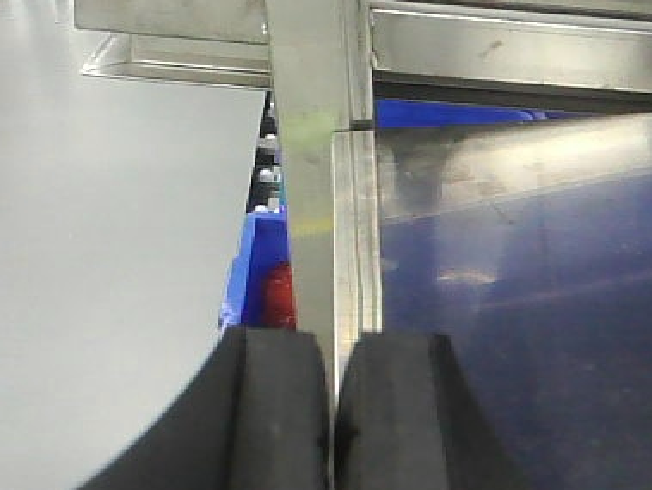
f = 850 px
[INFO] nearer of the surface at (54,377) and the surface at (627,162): The surface at (627,162).
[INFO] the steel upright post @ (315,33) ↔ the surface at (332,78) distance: 30 mm.
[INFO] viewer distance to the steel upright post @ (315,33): 514 mm.
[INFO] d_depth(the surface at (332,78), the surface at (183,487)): 448 mm.
